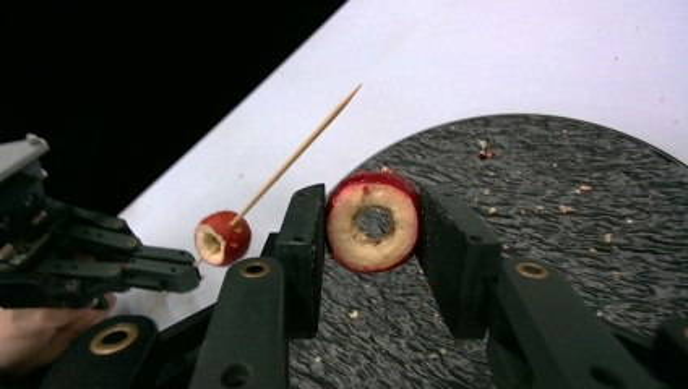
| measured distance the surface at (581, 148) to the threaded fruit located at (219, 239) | 193 millimeters. |
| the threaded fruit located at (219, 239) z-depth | 192 millimeters. |
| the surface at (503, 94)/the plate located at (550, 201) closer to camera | The plate located at (550, 201). |
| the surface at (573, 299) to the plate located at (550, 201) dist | 127 millimeters. |
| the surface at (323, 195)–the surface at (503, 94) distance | 197 millimeters. |
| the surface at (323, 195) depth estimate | 115 millimeters. |
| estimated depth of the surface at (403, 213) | 105 millimeters. |
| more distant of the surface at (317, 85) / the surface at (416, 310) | The surface at (317, 85). |
